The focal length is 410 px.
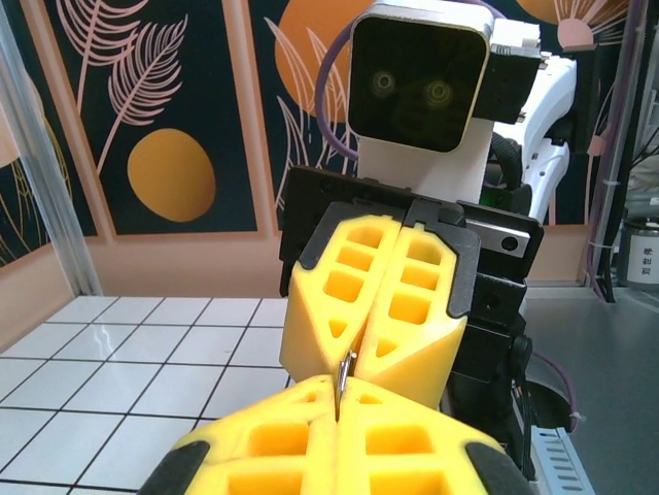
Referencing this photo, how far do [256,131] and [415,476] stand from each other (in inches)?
28.15

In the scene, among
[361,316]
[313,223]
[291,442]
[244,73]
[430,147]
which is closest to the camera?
[291,442]

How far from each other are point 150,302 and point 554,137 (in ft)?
2.367

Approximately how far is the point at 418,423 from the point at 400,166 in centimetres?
11.1

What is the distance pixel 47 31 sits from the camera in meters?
0.694

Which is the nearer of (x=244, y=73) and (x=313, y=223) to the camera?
(x=313, y=223)

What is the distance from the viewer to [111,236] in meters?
0.846

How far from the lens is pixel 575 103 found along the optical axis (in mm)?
411

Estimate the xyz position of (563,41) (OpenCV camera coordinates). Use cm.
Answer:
(35.1, -30.9, 60.0)

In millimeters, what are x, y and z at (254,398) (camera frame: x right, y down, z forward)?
(-96, 196, 535)

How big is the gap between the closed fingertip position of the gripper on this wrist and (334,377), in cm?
0.7

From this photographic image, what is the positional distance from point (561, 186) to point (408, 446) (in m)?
0.725

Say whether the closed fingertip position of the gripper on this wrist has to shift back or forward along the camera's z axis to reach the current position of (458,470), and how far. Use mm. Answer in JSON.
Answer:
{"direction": "back", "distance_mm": 36}

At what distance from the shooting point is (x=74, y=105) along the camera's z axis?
0.742 meters

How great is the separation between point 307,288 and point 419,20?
86 mm

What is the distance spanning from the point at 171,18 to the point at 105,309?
21.08 inches

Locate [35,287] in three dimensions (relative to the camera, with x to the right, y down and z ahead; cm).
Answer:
(-56.8, 7.3, 78.4)

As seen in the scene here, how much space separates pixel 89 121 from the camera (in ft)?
2.462

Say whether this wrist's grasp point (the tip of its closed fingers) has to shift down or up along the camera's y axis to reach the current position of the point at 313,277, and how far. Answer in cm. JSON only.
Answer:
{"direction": "up", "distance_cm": 2.6}

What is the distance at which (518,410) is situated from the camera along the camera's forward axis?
0.485 m

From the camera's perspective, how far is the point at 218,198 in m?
0.781

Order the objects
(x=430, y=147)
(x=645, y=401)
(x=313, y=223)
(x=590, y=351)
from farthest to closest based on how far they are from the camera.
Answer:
(x=590, y=351)
(x=645, y=401)
(x=313, y=223)
(x=430, y=147)

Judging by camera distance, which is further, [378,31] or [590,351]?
[590,351]

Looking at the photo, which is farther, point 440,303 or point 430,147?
point 430,147

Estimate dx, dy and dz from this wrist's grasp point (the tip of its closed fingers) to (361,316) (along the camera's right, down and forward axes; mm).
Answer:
(8, -17, 14)

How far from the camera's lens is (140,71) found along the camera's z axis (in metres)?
0.701

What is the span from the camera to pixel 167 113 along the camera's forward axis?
72.6cm
